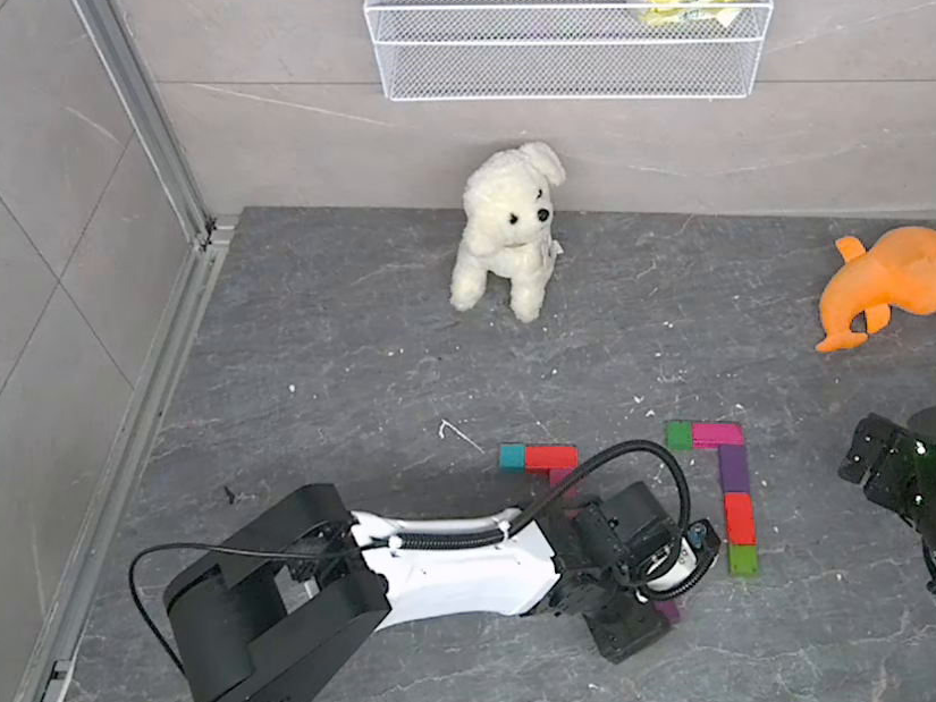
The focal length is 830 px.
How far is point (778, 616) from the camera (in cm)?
86.6
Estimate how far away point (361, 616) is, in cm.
44.9
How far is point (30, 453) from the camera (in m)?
0.887
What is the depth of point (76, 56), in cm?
99.0
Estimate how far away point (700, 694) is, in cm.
81.8
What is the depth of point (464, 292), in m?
1.114
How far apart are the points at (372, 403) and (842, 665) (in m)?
0.603
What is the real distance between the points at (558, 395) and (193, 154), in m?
0.627
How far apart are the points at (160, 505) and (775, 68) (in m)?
0.913
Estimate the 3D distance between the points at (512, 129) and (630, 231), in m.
0.229
